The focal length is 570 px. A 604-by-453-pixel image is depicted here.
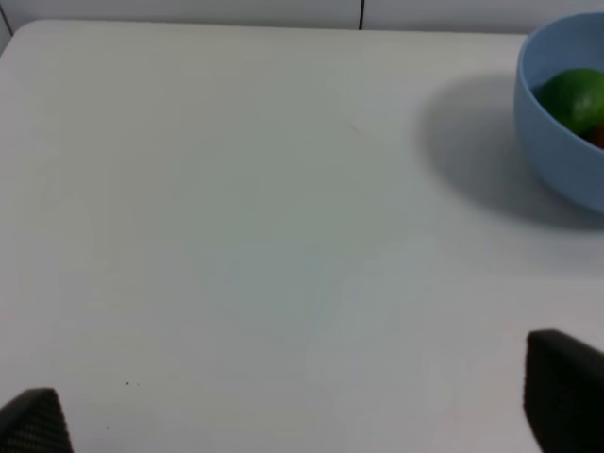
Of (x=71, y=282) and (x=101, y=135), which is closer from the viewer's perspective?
(x=71, y=282)

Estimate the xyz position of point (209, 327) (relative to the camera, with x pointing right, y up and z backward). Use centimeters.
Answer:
(-6.0, -6.9, -37.8)

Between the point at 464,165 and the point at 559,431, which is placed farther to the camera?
the point at 464,165

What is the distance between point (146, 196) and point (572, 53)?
0.38 m

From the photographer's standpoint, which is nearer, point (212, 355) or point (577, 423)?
point (577, 423)

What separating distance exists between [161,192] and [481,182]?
10.35 inches

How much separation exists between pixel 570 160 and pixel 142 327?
0.31 metres

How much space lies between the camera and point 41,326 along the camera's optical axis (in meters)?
0.37

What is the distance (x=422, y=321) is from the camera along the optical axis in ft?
1.28

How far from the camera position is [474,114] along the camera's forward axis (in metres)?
0.54

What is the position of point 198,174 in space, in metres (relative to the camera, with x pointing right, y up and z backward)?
(-0.084, 0.040, -0.472)

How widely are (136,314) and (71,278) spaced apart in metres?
0.06

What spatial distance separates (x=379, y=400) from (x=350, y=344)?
0.133 feet

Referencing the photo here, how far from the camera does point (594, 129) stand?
0.45m

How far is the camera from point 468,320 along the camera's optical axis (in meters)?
0.39

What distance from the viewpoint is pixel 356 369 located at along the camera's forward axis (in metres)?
0.36

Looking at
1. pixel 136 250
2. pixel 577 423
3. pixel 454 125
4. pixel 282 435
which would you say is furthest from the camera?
pixel 454 125

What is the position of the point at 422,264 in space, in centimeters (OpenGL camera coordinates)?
(8.9, -3.0, -42.1)

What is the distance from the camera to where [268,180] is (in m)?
0.47

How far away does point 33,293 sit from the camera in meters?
0.39

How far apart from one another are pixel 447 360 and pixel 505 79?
33.4 cm

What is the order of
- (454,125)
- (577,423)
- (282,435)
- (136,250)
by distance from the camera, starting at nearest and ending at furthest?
(577,423) < (282,435) < (136,250) < (454,125)

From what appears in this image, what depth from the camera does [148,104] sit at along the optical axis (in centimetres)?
52.9
